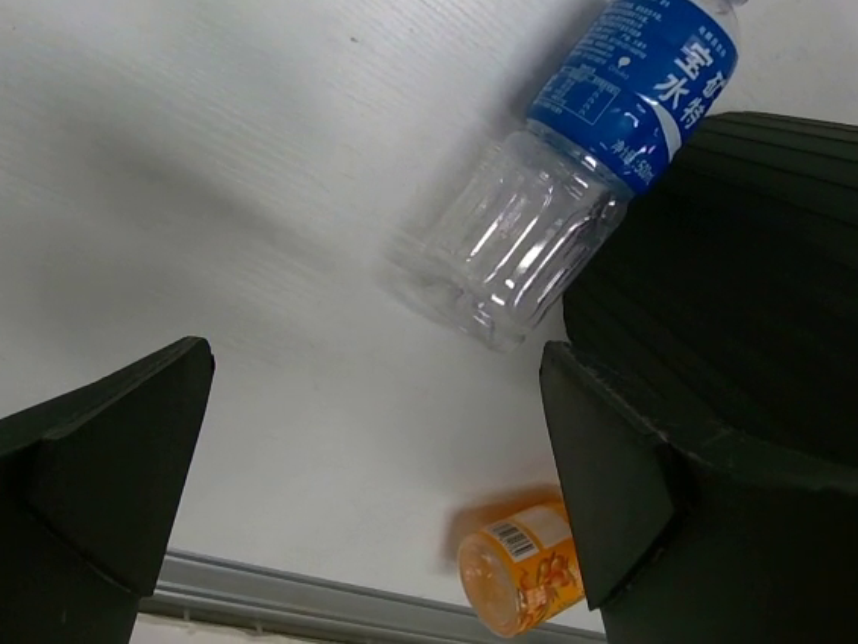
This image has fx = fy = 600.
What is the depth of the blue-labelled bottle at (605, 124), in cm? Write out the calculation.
Actual size ≈ 6.1 cm
Edges: (550, 80), (663, 169)
Size in the image = √((663 - 550)² + (169 - 80)²) = 144 px
Depth = focal length × actual size / size in the image = 600 × 6.1 / 144 = 25.4 cm
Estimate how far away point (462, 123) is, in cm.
28.2
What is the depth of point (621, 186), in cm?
25.5
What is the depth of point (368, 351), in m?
0.324
